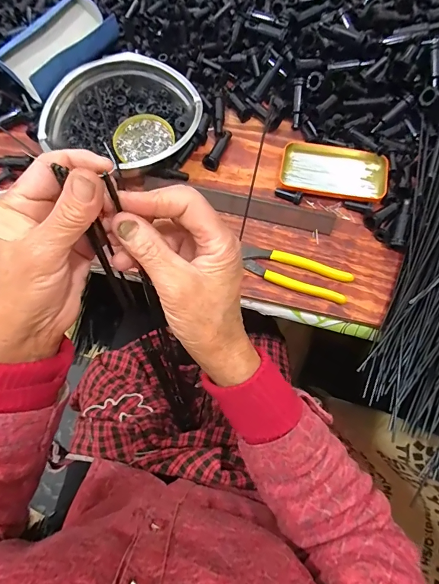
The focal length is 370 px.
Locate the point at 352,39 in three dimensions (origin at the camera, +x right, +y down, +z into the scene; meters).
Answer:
(0.190, -0.361, 0.529)

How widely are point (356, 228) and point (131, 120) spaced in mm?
357

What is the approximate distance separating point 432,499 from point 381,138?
0.63m

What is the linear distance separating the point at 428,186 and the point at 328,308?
214mm

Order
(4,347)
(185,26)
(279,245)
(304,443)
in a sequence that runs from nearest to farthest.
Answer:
(4,347), (304,443), (279,245), (185,26)

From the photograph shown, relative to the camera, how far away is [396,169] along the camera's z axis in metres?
0.51

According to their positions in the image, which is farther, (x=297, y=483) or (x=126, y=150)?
(x=126, y=150)

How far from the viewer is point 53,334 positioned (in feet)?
0.85

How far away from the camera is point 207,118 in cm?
55.9

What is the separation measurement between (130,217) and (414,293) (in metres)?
0.36

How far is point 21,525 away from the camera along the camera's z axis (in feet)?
1.08

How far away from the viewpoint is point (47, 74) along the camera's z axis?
0.52 meters

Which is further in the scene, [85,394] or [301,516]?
[85,394]

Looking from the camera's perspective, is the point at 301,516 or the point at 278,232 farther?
the point at 278,232

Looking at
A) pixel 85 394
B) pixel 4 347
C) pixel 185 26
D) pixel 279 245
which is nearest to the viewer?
pixel 4 347

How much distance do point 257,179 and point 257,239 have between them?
10.1 centimetres

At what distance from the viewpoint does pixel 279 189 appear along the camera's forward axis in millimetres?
520

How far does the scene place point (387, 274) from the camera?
48.4 centimetres

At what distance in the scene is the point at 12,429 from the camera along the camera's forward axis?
11.03 inches

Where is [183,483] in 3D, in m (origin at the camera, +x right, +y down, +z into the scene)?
(-0.044, 0.236, 0.456)

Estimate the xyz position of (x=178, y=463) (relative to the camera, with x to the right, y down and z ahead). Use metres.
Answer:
(-0.055, 0.227, 0.490)

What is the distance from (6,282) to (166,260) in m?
0.10

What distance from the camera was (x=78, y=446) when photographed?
570mm
